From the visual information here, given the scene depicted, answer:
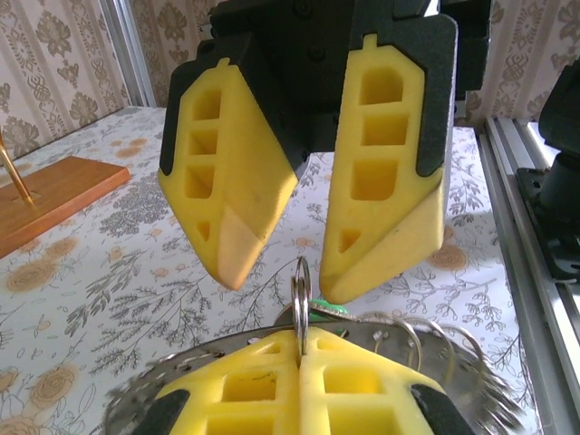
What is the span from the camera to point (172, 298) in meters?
0.308

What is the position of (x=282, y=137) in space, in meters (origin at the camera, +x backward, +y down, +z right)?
(-0.133, -0.030, -0.004)

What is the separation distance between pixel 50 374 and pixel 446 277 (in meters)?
0.323

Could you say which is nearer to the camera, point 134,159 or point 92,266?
point 92,266

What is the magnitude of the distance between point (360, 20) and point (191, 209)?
0.224ft

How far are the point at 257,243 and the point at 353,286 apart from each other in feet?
0.130

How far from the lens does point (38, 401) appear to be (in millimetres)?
237

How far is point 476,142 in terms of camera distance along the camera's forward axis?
537 mm

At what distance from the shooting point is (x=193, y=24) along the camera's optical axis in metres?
0.694

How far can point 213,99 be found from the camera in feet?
0.359

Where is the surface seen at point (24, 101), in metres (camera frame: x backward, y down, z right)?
(-0.586, -0.195, -0.450)

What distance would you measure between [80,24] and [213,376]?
0.811 metres

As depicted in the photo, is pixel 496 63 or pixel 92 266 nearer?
pixel 92 266

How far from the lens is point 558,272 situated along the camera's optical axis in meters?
0.303

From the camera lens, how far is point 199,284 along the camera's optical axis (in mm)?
321

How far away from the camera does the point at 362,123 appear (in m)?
0.086

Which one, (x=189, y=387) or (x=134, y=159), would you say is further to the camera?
(x=134, y=159)
